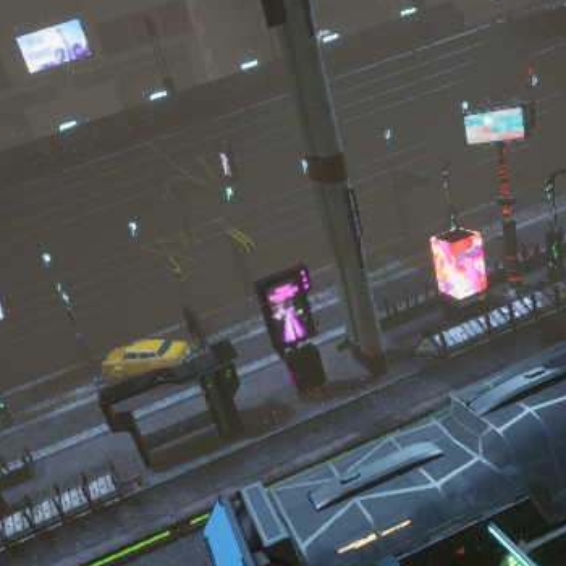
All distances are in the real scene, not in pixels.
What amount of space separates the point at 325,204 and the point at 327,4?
98.4 ft

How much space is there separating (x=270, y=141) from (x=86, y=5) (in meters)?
23.6

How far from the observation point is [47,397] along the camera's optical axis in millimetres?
29493

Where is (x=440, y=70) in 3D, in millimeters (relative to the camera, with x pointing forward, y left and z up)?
(36537, -10177, 14202)

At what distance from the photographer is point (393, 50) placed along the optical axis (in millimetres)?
35494

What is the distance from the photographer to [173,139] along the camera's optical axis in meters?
31.1

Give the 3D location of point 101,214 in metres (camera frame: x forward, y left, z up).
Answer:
(30.63, 11.34, 4.25)

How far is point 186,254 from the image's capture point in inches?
1316

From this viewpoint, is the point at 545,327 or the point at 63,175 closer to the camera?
the point at 545,327

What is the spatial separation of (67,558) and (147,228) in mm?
19493

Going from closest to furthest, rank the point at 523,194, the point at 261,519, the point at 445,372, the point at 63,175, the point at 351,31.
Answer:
1. the point at 261,519
2. the point at 445,372
3. the point at 63,175
4. the point at 523,194
5. the point at 351,31

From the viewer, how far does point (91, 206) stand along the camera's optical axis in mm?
30285

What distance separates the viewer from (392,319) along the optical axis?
90.8ft

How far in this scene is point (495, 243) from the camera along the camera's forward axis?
34.2 m

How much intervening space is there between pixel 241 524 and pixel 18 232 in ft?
79.2

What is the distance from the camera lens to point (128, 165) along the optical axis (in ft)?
100

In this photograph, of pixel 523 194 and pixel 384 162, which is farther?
pixel 523 194

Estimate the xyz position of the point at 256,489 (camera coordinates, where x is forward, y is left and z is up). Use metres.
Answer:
(12.82, 0.74, -5.09)

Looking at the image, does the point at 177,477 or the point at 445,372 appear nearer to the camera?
the point at 177,477

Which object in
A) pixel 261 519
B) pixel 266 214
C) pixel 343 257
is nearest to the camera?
pixel 261 519

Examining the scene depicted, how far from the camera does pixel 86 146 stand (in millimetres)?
29990

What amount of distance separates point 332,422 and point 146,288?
1631 cm

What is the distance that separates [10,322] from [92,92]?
21939 mm
